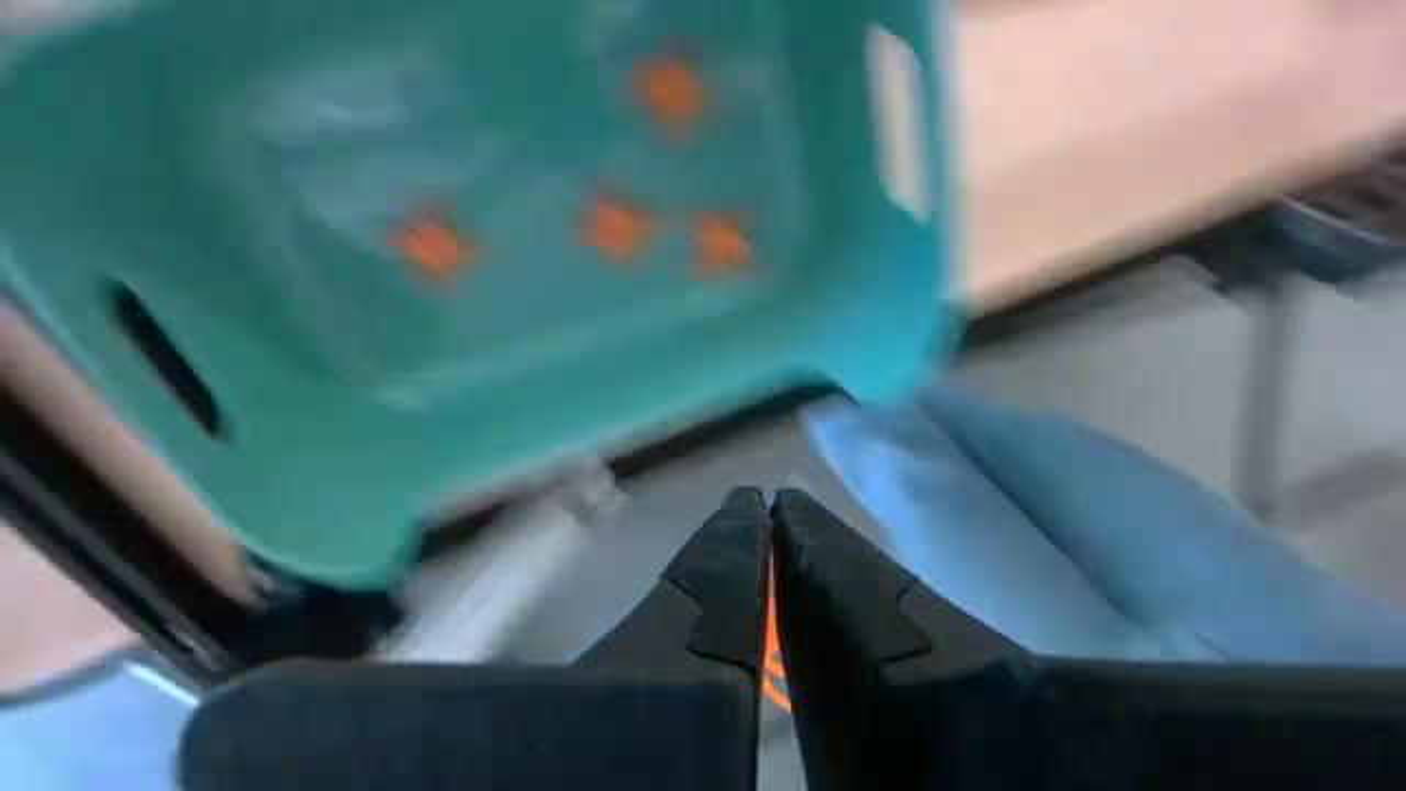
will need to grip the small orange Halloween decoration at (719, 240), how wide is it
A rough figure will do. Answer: 2cm
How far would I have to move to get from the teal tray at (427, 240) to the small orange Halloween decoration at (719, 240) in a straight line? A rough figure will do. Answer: 10cm
